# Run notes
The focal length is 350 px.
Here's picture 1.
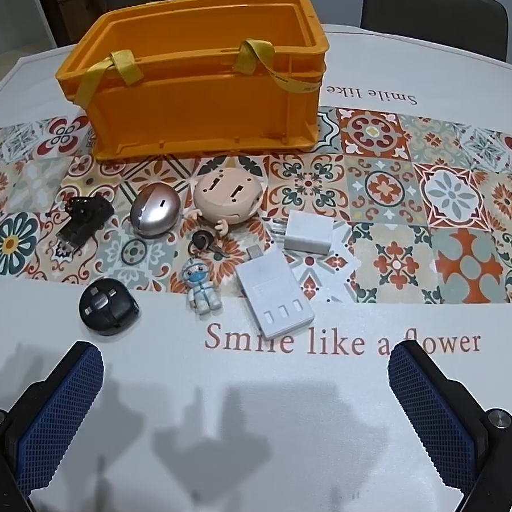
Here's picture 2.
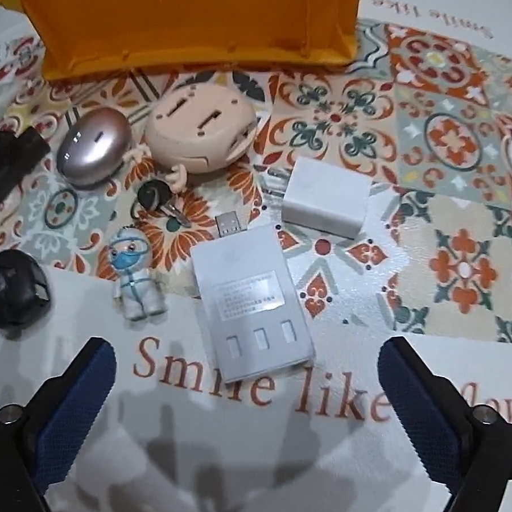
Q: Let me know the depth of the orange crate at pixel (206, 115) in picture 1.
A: Around 38.2 cm.
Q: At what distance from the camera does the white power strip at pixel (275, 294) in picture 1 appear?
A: 31.3 cm, roughly.
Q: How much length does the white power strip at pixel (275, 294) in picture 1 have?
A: About 7.7 cm, I think.
